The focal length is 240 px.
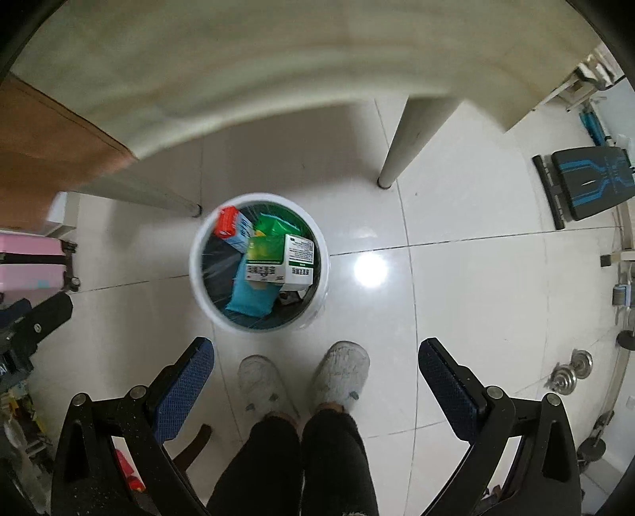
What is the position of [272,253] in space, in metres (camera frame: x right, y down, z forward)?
(-0.067, -0.026, 0.386)

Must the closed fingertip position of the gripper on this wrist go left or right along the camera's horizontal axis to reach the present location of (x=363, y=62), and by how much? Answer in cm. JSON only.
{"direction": "right", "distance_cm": 3.7}

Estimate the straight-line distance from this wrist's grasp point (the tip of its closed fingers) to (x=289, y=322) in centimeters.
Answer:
28.8

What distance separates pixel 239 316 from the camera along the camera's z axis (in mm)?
448

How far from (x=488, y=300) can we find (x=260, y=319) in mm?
651

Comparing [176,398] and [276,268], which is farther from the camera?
[276,268]

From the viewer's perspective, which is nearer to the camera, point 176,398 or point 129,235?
point 176,398

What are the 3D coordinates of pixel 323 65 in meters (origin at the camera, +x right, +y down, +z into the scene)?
(0.007, -0.160, 0.142)

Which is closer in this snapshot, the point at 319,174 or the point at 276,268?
the point at 276,268

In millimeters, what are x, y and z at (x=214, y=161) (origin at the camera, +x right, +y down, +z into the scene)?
(-309, -334, 659)

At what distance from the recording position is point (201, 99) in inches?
6.11

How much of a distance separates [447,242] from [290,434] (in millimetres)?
646

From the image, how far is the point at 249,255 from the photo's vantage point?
40.2 centimetres

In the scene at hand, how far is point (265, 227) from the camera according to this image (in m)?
0.43

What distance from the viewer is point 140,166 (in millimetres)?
687

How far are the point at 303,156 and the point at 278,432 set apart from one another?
716mm

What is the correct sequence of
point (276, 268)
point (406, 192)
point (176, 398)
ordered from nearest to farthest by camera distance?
point (176, 398) → point (276, 268) → point (406, 192)

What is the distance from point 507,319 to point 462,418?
0.78 meters

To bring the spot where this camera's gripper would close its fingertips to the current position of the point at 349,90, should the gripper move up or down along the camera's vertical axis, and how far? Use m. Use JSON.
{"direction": "up", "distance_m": 0.200}

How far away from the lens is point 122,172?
32.8 cm

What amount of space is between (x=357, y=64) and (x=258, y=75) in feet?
0.26

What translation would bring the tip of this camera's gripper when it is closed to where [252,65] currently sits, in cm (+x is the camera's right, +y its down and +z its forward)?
(-4.8, -19.0, 0.3)

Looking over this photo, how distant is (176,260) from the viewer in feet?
2.20

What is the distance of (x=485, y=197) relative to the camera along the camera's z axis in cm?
60.2

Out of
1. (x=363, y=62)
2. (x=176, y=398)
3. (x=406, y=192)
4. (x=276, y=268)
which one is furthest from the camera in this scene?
(x=406, y=192)

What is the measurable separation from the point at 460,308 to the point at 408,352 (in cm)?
19.9

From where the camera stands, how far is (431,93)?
18.3 cm
